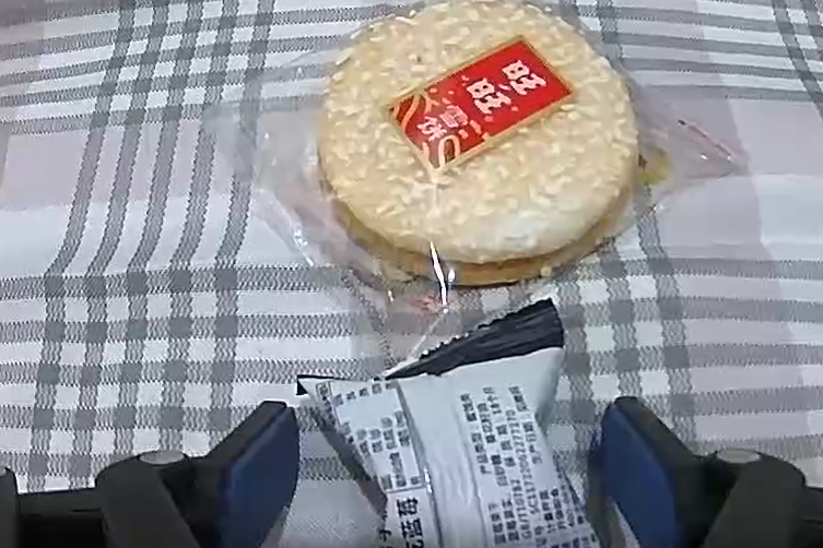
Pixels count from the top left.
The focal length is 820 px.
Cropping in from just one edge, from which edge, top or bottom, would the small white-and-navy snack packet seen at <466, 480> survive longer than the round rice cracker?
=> top
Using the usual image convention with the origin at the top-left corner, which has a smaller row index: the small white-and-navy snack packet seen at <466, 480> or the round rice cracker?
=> the round rice cracker
